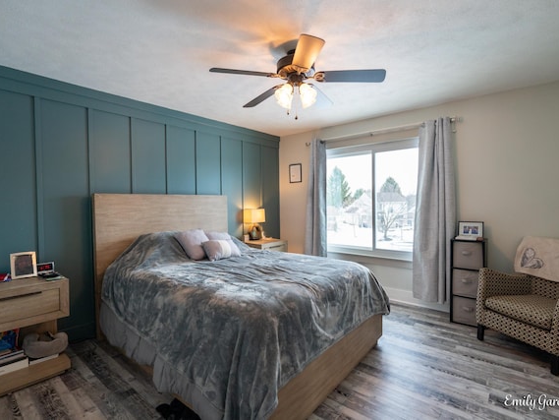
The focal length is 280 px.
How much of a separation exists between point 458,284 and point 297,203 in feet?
8.77

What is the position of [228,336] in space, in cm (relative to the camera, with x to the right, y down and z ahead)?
(-28, 69, 156)

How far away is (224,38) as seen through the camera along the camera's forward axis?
208cm

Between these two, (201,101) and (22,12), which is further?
(201,101)

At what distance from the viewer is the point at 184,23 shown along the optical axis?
1.90 meters

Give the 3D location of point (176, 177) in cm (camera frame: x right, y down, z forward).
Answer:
(-136, -43, 375)

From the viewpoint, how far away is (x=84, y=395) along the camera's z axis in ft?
6.76

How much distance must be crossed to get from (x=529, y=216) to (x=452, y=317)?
1.37 meters

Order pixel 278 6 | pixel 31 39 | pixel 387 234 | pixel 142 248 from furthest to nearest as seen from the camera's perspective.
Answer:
1. pixel 387 234
2. pixel 142 248
3. pixel 31 39
4. pixel 278 6

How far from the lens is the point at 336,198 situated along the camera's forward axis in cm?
474

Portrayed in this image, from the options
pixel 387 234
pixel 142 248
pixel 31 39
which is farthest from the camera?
pixel 387 234

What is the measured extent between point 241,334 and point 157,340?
2.75 ft

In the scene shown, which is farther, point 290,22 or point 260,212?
point 260,212

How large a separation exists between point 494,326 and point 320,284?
189cm

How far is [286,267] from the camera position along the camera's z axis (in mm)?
2621

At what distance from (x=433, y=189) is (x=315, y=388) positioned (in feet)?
9.08

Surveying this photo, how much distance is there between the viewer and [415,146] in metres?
3.83

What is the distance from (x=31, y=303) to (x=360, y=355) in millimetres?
2684

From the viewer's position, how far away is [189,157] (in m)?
3.89

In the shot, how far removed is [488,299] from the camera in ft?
9.02

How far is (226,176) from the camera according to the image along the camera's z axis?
4.37 metres

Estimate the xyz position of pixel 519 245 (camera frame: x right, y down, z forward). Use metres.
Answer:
(2.59, 0.38, 3.07)

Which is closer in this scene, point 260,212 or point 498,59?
point 498,59
